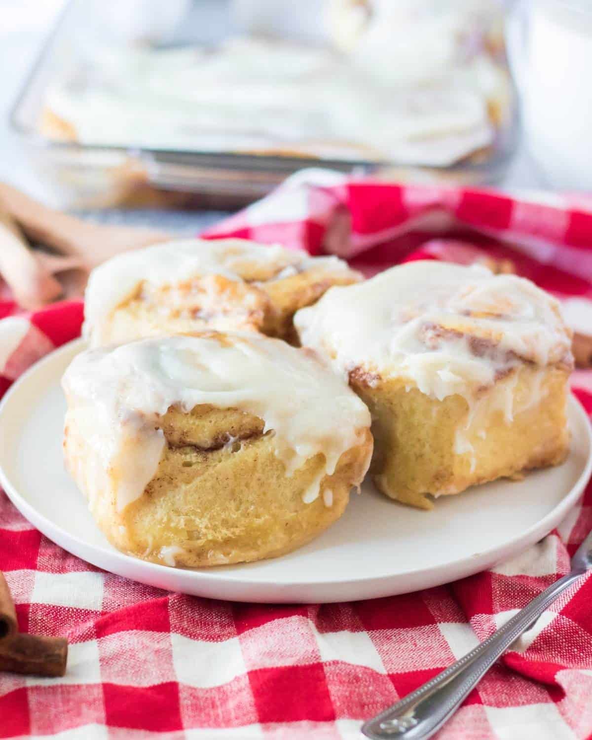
Prompt: Determine the physical width of the frosted cinnamon roll at (211, 445).
Response: 8.5cm.

Prompt: In this picture, how far from the camera is the frosted cinnamon roll at (211, 445)?
Response: 40.1cm.

